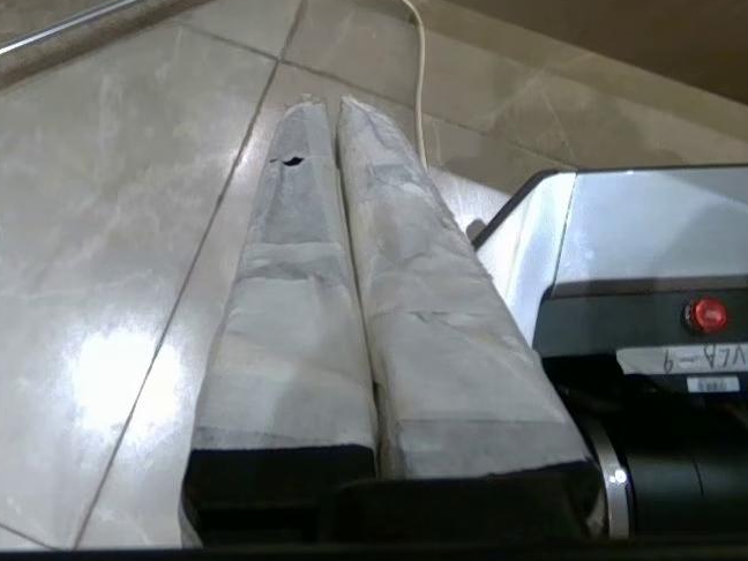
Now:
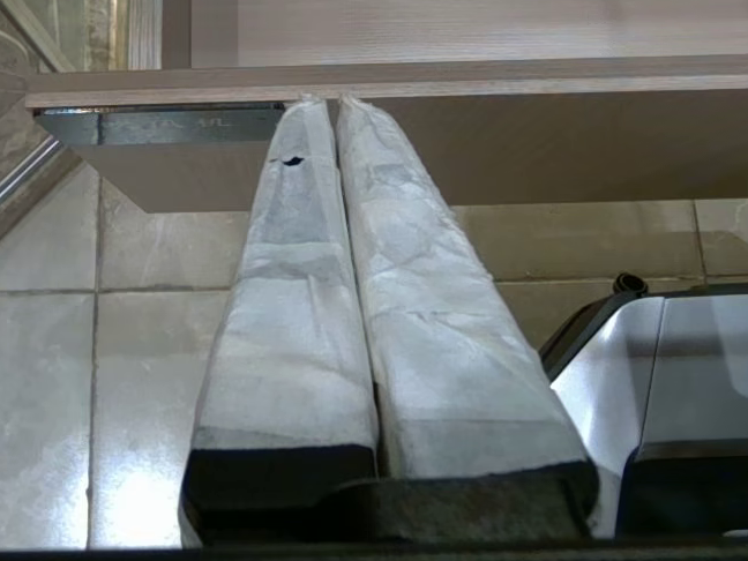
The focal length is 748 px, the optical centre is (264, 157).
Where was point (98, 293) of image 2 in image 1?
[279, 62]
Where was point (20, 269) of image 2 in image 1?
[227, 22]
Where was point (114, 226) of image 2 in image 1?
[309, 19]
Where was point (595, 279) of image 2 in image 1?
hidden
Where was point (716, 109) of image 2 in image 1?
out of view
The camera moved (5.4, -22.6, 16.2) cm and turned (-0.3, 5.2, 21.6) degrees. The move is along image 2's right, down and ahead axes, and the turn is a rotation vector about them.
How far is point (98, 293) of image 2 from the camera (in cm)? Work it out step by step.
In image 1: (279, 62)
Lens distortion: small
Without the rotation = (279, 62) rotated by (0.3, -5.2, -21.6) degrees = (176, 72)
Disparity in y = 72 - 293 = -221 px
Pixels from centre = 72 - 157 = -85 px
Depth = (focal length · move down - pixels from centre · move ahead) / disparity = (748 · (-22.6) - (-85) · 16.2) / (-221) = (-16904.8 - (-1377)) / (-221) = -15527.8 / (-221) = 70.3 cm
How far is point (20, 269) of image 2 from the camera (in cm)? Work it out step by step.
In image 1: (227, 22)
Lens distortion: small
Without the rotation = (227, 22) rotated by (0.3, -5.2, -21.6) degrees = (111, 53)
Disparity in y = 53 - 269 = -216 px
Pixels from centre = 53 - 157 = -104 px
Depth = (focal length · move down - pixels from centre · move ahead) / disparity = (748 · (-22.6) - (-104) · 16.2) / (-216) = (-16904.8 - (-1684.8)) / (-216) = -15220 / (-216) = 70.5 cm
